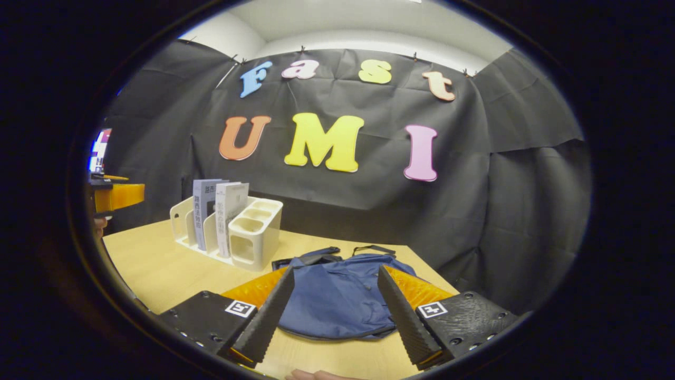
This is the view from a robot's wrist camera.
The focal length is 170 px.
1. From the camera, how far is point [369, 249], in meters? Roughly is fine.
0.73 m.
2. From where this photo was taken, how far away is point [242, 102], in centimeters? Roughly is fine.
78 cm.
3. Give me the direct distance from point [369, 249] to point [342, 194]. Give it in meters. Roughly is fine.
0.30 m.
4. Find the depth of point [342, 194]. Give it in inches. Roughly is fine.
30 in.
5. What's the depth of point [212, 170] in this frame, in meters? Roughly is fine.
0.80 m.
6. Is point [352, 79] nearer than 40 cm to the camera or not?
No.
